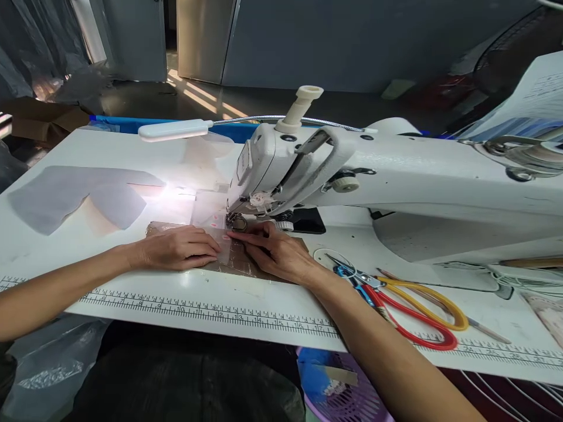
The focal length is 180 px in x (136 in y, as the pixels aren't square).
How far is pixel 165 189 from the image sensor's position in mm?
322

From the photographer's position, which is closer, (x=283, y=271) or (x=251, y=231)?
(x=283, y=271)

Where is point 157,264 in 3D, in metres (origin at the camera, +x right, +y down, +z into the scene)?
(-0.147, 0.096, 0.203)

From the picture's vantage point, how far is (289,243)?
0.986 ft

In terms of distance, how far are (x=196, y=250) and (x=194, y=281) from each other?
7.6 cm

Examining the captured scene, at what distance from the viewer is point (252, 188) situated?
0.186 meters

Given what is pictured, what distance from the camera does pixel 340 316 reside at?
28.6 centimetres

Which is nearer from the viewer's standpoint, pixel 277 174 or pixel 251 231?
pixel 277 174

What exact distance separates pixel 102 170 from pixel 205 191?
24.6cm

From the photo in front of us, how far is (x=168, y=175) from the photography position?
0.345 m

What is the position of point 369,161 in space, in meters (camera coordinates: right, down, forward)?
(0.059, -0.051, 0.188)

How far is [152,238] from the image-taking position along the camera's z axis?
0.214m

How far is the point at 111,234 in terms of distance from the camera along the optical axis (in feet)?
0.732

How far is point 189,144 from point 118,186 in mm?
242

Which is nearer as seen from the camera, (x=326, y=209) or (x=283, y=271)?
(x=283, y=271)

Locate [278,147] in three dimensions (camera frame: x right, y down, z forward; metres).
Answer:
(-0.002, -0.067, 0.161)

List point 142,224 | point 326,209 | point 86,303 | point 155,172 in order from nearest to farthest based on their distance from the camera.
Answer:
point 86,303, point 142,224, point 155,172, point 326,209

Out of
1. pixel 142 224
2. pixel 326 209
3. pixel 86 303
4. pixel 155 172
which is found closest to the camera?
pixel 86 303

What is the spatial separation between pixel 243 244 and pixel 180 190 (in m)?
0.185

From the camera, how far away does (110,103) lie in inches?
83.52

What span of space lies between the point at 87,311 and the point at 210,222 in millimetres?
248

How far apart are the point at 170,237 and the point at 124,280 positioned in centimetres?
11.4

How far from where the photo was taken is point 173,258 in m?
0.207
